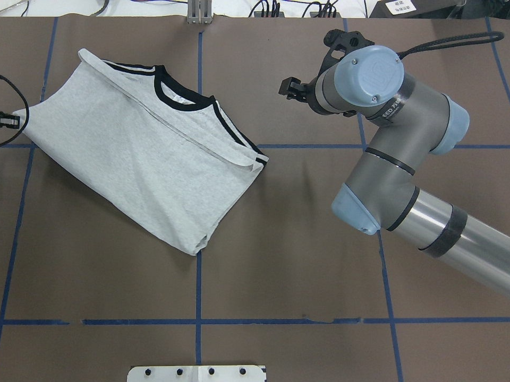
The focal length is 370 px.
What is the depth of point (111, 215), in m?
0.834
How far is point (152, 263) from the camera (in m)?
0.798
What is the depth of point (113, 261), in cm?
79.8
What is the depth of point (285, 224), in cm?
83.1
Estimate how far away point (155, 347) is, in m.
0.738
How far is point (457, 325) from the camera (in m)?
0.762
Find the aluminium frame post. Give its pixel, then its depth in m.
(199, 11), 0.991 m
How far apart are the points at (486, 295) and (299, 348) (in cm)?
42.0
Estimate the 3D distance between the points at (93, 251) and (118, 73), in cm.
44.6
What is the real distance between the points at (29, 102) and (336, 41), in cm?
73.7
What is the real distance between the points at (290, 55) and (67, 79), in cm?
58.6
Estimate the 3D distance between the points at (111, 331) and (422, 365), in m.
0.621
